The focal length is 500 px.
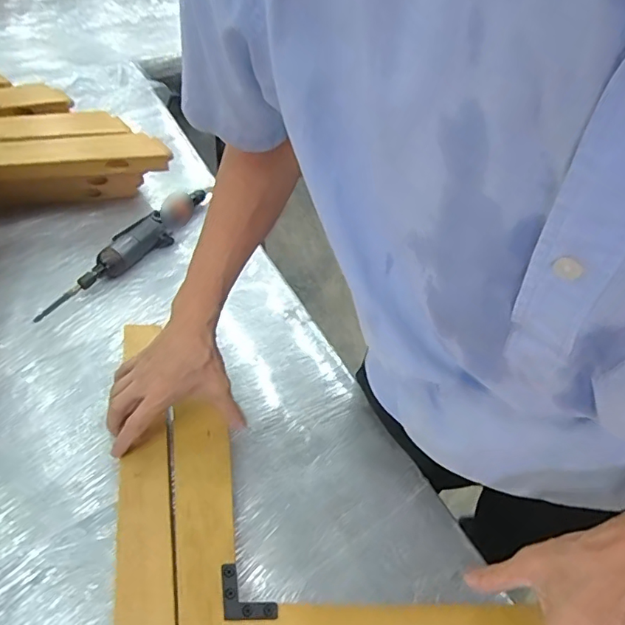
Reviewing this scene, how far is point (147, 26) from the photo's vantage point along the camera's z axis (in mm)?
1276

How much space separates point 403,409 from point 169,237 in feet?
1.505

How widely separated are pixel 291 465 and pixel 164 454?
0.459 feet

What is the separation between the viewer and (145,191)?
2.789 ft

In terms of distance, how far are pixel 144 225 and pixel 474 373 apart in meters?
0.547

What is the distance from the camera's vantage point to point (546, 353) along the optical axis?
0.281 meters

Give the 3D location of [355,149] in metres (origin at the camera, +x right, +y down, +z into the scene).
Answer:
(0.021, -0.084, 0.279)

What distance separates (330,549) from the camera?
492 mm

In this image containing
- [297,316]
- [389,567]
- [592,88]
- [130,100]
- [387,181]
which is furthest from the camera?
[130,100]

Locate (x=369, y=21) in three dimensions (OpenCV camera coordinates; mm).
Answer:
(23, -121, 229)

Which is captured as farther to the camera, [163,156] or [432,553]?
[163,156]

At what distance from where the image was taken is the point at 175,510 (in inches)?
18.56

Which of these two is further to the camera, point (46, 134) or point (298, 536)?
point (46, 134)

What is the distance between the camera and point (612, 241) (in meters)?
0.208

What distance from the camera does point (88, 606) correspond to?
43.1cm

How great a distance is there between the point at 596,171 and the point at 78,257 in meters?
0.699

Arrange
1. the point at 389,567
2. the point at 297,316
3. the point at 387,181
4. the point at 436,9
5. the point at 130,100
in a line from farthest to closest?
the point at 130,100 > the point at 297,316 > the point at 389,567 > the point at 387,181 > the point at 436,9

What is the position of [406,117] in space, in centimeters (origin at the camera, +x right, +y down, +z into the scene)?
(4.2, -8.7, 24.3)

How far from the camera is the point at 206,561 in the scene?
443 millimetres

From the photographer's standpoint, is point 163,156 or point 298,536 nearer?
point 298,536

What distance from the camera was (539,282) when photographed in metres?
0.243

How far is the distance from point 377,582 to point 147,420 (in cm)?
28.3

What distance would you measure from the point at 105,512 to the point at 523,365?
1.391 ft
